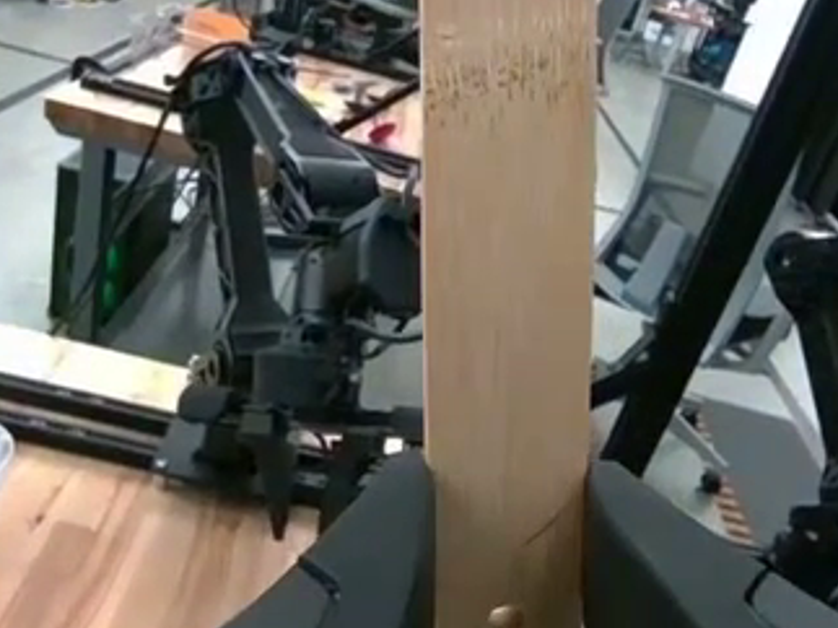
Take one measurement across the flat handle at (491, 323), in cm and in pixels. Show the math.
True span ≈ 1.9 cm
Opposite edges: (424, 323), (590, 323)
Span in pixels = 590 - 424 = 166 px
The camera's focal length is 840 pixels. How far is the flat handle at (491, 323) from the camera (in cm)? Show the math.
Depth = focal length × true span / span in pixels = 840 × 1.9 / 166 = 9.6 cm
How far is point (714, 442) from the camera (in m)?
2.94
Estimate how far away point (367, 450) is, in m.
0.60
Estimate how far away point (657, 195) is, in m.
2.57
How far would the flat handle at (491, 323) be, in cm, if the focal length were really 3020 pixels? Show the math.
Depth = focal length × true span / span in pixels = 3020 × 1.9 / 166 = 34.6 cm
